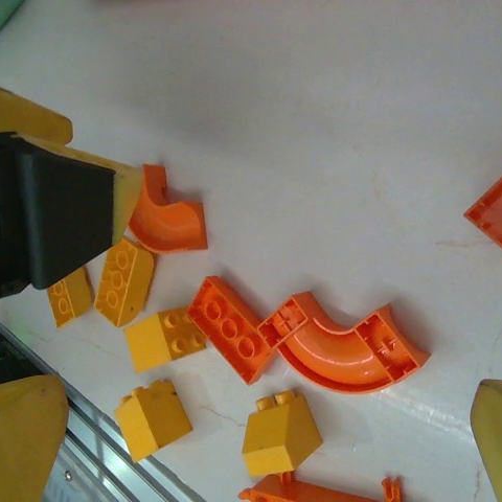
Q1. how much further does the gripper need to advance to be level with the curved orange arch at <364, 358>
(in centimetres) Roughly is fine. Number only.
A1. 9

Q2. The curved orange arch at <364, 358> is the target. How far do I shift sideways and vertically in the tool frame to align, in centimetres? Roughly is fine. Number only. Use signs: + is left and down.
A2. -5, 6

